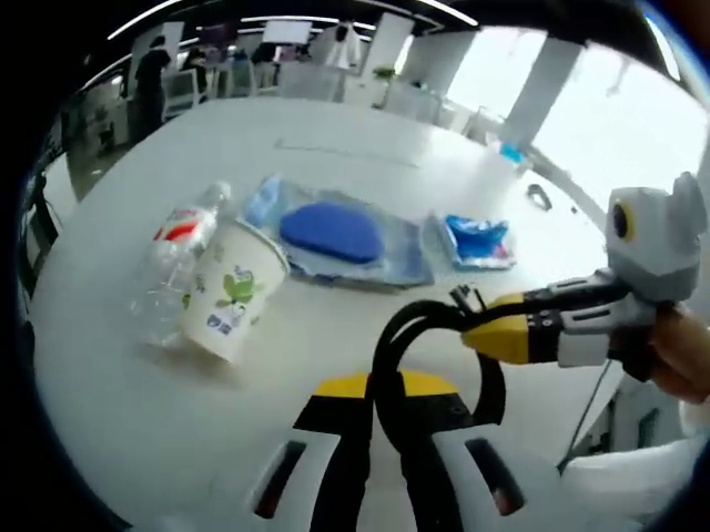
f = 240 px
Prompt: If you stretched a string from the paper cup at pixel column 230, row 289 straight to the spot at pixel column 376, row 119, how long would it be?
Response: Close to 80.1 centimetres.

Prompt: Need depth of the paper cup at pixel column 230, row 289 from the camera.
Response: 12.2 centimetres, roughly.

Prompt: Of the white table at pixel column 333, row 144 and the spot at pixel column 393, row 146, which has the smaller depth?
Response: The white table at pixel column 333, row 144 is closest.

